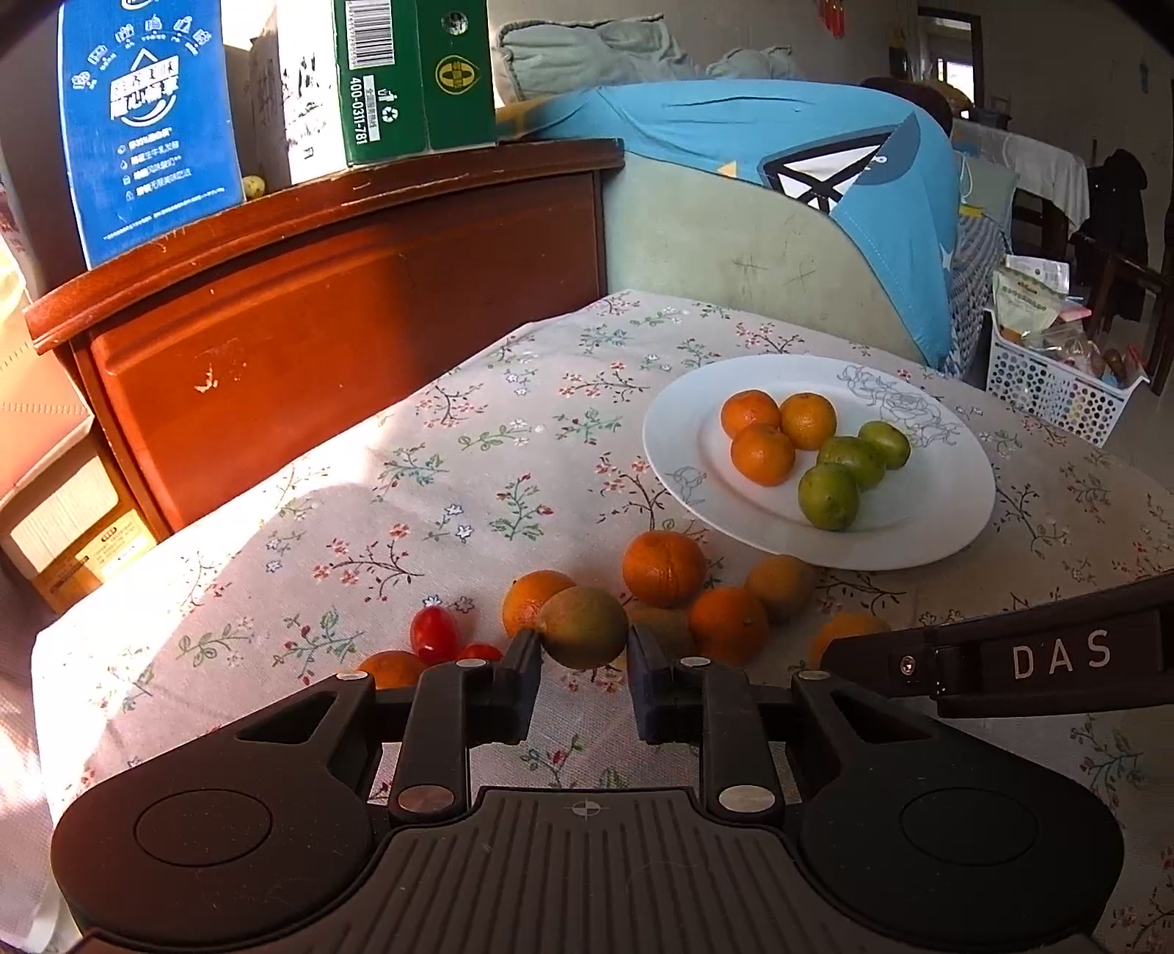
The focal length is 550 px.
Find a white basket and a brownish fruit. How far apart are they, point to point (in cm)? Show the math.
White basket: at (1025, 389), depth ≈ 92.6 cm
Brownish fruit: at (580, 621), depth ≈ 15.3 cm
Offset in the image plane ≈ 103.2 cm
Depth offset = 92.6 − 15.3 = 77.3 cm
Total distance = √(offset in the image plane² + depth offset²) = √(103.2² + 77.3²) = 128.9 cm
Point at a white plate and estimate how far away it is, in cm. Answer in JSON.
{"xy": [927, 508], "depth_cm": 24.1}
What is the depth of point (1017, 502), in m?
0.246
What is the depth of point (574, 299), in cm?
49.5
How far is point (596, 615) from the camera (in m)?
0.155
